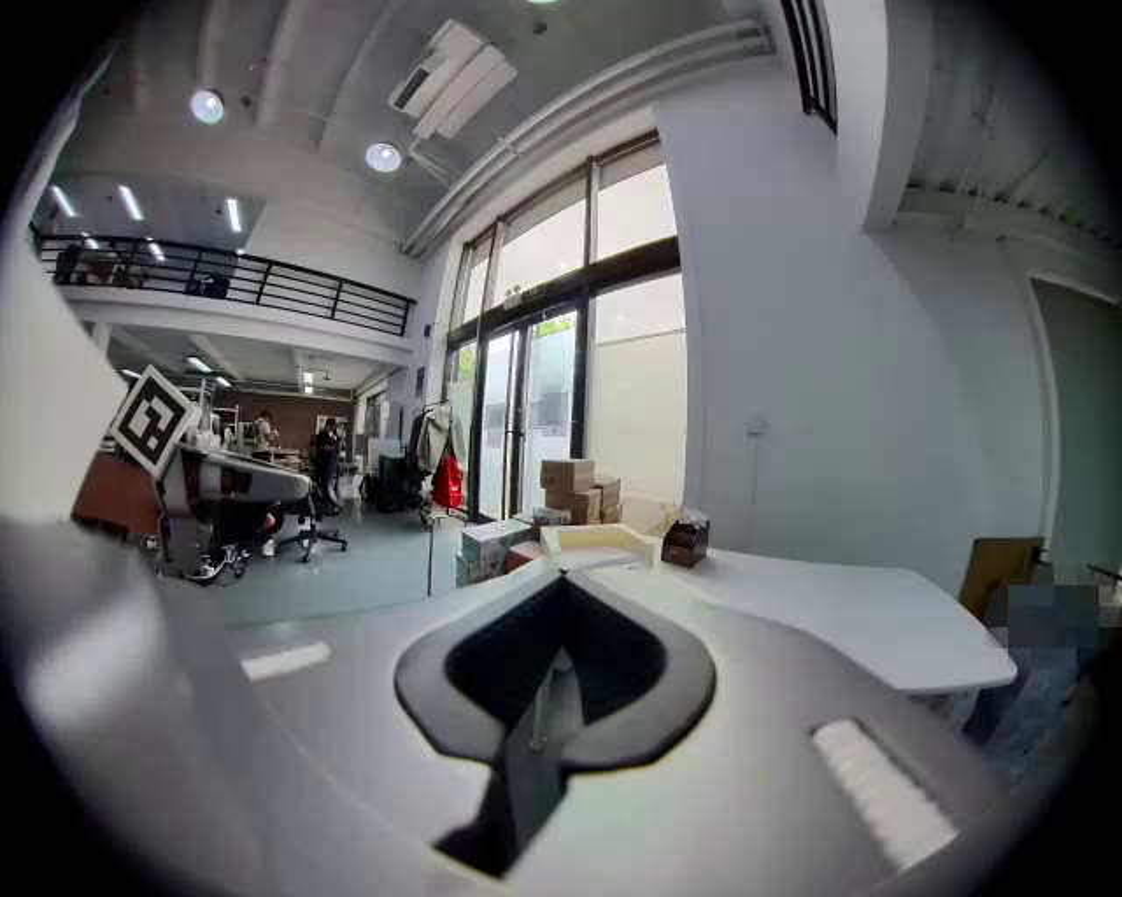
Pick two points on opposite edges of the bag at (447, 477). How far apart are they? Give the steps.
Real span ≈ 57.0 cm
Edges: (447, 456), (447, 507)
Span in the image = 507 − 456 = 51 px
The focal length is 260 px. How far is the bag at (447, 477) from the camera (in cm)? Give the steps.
Distance = focal length × real span / span in the image = 260 × 57.0 / 51 = 290.6 cm
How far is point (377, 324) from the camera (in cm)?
391.3
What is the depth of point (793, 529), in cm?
102.2
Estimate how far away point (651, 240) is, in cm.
184.9
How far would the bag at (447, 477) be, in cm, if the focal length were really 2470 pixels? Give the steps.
Distance = focal length × real span / span in the image = 2470 × 57.0 / 51 = 2760.6 cm
